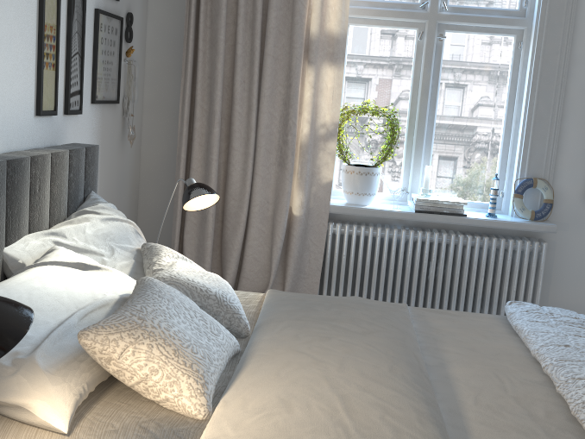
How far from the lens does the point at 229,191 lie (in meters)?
4.00

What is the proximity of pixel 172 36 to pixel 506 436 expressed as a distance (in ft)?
9.96

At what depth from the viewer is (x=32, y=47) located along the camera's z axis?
2745mm

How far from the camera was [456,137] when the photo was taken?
425cm

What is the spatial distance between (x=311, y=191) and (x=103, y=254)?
1614mm

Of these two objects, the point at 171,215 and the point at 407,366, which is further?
the point at 171,215

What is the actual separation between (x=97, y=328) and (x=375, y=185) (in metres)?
2.53

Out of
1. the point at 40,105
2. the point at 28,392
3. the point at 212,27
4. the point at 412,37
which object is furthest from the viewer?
the point at 412,37

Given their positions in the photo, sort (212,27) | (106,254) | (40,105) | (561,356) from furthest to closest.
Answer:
(212,27) → (40,105) → (106,254) → (561,356)

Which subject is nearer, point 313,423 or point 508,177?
point 313,423

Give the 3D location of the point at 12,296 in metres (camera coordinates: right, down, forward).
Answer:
(-0.73, 0.20, 1.98)

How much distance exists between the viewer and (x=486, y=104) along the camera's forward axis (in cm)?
421

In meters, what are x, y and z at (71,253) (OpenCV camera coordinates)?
(-0.69, 0.11, 2.37)

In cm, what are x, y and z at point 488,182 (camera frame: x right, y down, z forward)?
(109, -21, 427)

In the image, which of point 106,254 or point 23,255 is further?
point 106,254

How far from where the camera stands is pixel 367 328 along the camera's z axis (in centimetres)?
236

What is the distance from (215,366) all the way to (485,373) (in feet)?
2.62

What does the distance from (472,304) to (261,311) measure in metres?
1.84

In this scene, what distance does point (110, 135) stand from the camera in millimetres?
3731

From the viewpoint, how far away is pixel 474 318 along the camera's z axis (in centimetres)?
284

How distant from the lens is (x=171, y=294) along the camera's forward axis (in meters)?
2.11

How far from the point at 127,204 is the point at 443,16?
1.97 meters

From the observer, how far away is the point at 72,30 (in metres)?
3.06
